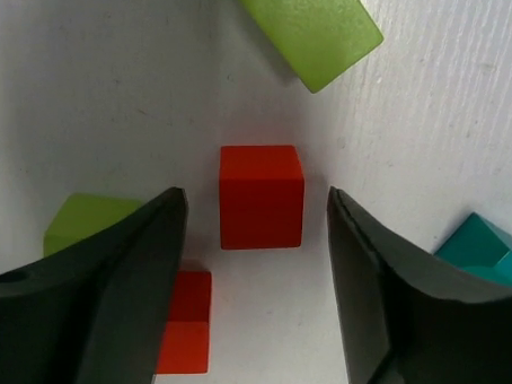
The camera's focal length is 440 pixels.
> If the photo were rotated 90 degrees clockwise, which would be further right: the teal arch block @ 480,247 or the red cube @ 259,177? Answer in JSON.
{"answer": "the red cube"}
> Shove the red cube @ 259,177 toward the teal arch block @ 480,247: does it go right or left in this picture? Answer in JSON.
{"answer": "right"}
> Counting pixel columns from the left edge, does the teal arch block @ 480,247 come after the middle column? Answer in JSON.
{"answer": "yes"}
